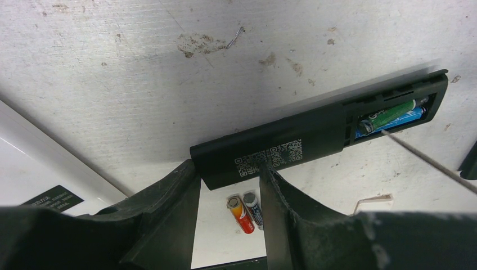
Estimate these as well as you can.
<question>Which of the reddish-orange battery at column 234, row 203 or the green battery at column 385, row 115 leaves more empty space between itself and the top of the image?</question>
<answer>the reddish-orange battery</answer>
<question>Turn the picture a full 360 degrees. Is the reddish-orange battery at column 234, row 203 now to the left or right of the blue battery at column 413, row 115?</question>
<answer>left</answer>
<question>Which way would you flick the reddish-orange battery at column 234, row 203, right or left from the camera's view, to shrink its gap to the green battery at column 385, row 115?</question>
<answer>right</answer>
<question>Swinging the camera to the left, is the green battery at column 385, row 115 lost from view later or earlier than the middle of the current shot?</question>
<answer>earlier</answer>
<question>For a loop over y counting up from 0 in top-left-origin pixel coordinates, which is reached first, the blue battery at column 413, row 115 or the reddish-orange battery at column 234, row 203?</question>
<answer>the blue battery</answer>
